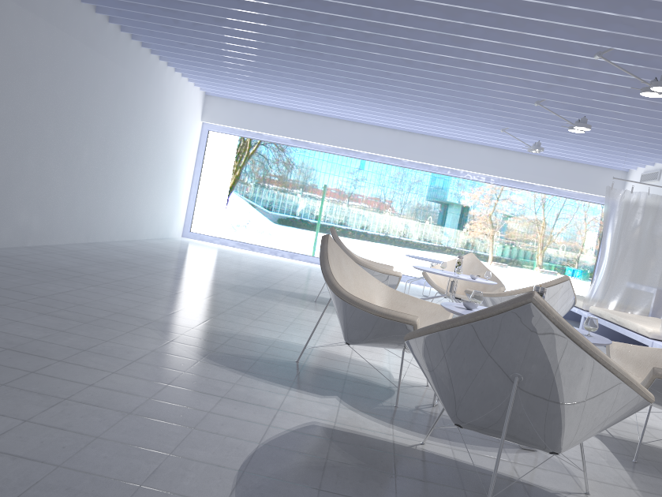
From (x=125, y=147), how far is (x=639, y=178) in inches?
296

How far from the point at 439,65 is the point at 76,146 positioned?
3873 millimetres

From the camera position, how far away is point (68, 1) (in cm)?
663

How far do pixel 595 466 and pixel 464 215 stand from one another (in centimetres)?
1039

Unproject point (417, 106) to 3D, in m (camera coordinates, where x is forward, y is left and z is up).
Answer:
(9.09, -1.11, 1.84)

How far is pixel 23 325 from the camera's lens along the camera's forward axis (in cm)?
357

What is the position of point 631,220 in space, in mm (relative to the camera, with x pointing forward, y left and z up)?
(8637, -3652, 339)

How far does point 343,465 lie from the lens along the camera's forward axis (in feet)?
8.18

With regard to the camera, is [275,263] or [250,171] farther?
[250,171]

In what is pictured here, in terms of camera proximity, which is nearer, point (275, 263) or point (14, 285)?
point (14, 285)

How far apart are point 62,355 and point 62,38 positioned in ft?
14.8

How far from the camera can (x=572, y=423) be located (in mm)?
2333

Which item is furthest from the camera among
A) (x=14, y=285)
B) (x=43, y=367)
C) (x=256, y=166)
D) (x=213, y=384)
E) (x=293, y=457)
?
(x=256, y=166)

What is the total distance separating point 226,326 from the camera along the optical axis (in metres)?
4.65

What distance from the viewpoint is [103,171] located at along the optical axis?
8218 millimetres

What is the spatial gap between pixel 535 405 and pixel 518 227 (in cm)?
1132

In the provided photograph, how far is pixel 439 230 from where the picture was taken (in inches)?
526

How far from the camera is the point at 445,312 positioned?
4.09 meters

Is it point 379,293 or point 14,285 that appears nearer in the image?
point 379,293

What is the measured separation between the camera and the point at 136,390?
2.86 m

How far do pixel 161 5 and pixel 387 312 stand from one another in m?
4.41

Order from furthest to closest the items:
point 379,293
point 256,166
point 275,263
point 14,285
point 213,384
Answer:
point 256,166 → point 275,263 → point 14,285 → point 379,293 → point 213,384

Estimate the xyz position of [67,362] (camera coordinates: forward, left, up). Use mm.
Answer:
(3065, 1171, -507)
